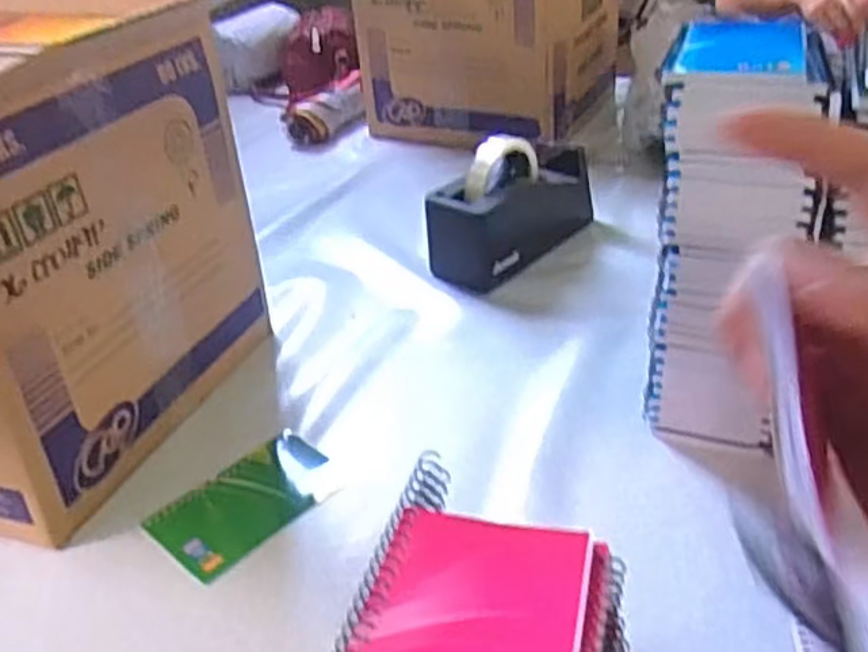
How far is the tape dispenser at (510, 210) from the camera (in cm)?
87.9
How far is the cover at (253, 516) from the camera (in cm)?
60.0
